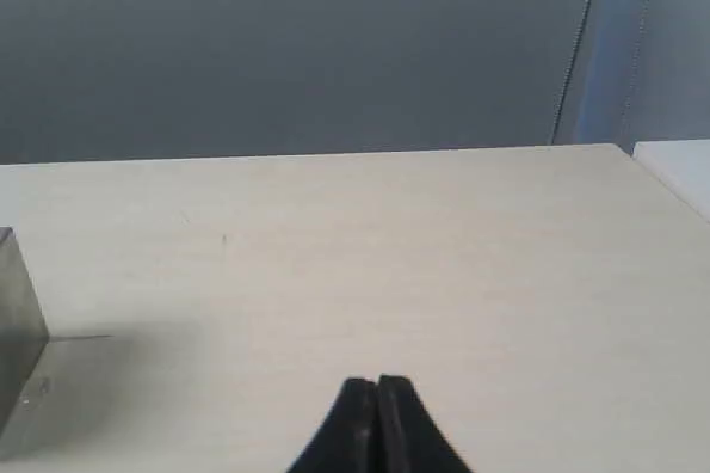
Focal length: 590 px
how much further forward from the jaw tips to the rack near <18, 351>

21.4 cm

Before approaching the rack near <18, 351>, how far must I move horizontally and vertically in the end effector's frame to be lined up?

21.3 cm to the left; 10.2 cm down

